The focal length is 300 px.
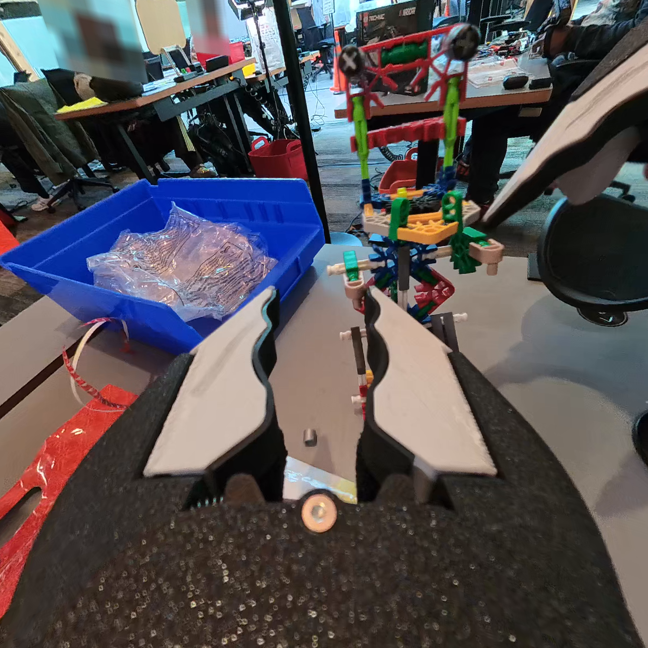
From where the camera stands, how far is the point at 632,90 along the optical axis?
0.410 ft

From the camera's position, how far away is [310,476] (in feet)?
0.691

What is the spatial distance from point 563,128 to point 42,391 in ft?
1.563

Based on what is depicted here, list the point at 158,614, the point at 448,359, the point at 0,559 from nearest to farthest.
the point at 158,614
the point at 448,359
the point at 0,559

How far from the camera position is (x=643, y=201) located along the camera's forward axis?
1552 millimetres

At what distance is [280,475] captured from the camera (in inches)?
8.36

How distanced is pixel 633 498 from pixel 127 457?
0.847 feet

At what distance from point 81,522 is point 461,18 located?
20.648ft

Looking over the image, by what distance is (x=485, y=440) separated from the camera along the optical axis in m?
0.067

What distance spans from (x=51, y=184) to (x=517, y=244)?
4.632 meters

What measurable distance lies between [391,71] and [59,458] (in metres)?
0.346

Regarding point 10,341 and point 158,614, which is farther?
point 10,341

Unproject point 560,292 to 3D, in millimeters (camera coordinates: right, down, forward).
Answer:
(160, -21, 200)

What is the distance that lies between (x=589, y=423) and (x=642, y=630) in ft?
0.342

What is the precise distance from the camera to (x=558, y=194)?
5.693 ft

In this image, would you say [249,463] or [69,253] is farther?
[69,253]

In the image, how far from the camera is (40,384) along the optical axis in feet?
1.070

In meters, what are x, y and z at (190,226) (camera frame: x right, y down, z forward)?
(-0.161, -0.119, 0.364)

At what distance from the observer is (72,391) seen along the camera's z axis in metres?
0.310

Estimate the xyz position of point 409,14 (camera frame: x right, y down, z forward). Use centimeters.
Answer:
(29.8, -107.6, 102.8)

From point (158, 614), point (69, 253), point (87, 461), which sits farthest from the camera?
point (69, 253)

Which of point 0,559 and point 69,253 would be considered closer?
point 0,559

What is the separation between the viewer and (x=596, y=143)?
134mm
